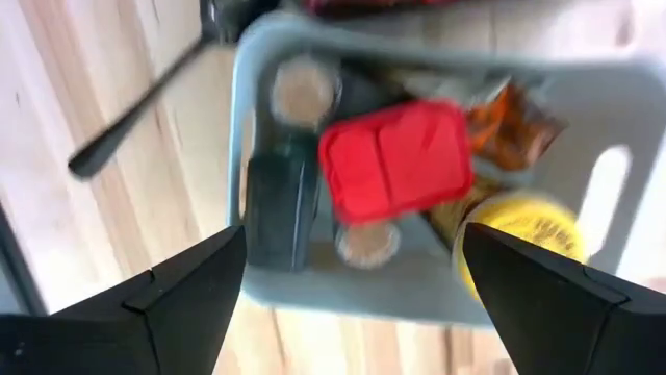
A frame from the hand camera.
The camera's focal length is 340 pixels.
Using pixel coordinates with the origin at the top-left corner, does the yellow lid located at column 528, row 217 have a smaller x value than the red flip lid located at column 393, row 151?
no
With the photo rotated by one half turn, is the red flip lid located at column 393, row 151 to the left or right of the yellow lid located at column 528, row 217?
right
